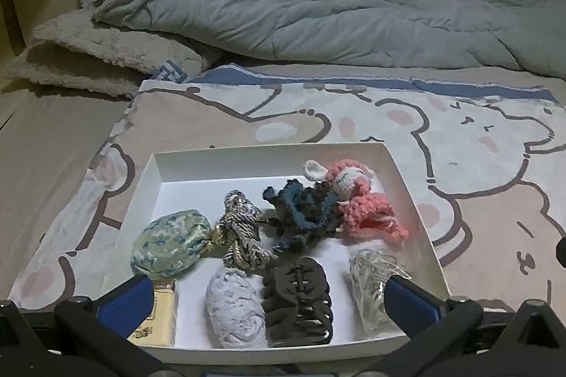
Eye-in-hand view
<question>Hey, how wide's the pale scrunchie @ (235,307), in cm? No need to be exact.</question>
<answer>5</answer>
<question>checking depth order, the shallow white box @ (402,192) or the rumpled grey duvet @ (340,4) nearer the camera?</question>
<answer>shallow white box</answer>
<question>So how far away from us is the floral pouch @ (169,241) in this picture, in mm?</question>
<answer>354</answer>
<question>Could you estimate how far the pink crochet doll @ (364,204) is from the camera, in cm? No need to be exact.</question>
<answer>36</answer>
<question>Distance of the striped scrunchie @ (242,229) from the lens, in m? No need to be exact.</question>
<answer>0.35</answer>
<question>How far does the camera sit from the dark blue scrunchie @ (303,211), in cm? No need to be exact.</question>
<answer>36</answer>
